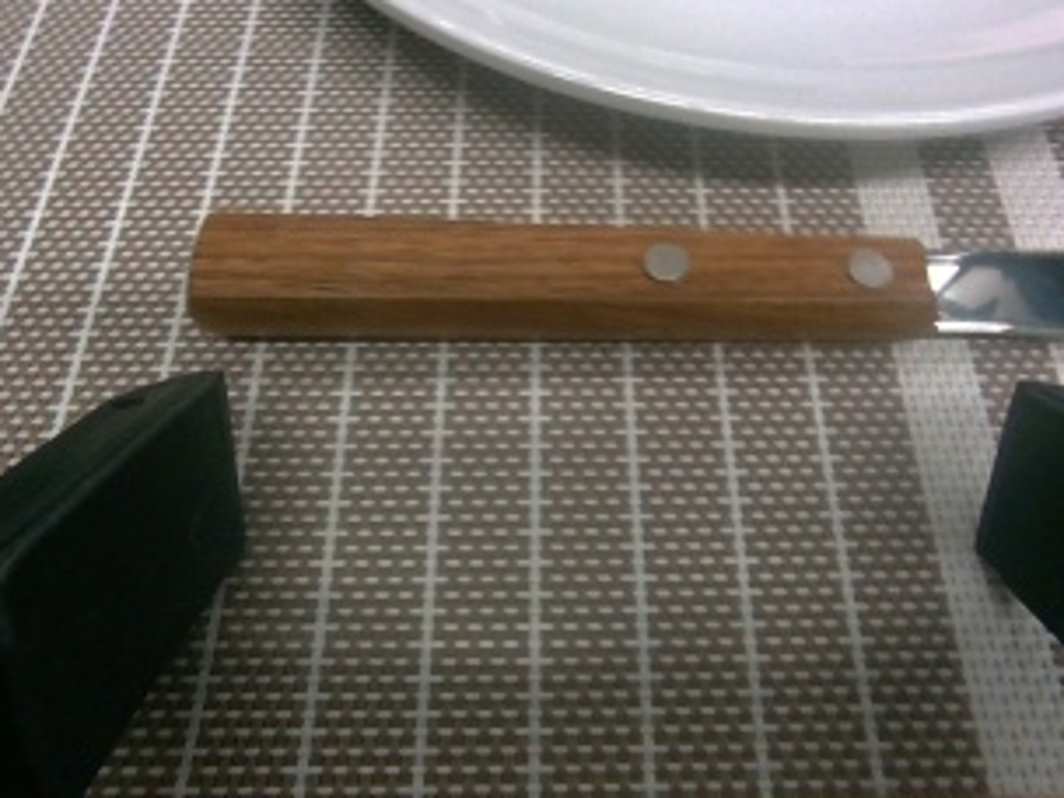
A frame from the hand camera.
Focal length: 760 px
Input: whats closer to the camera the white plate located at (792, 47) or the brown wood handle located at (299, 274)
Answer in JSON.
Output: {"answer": "brown wood handle"}
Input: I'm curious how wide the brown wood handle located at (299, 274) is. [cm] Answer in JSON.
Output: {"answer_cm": 1.4}
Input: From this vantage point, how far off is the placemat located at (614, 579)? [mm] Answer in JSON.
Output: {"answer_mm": 92}
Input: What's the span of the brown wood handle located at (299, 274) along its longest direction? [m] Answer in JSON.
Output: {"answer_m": 0.096}
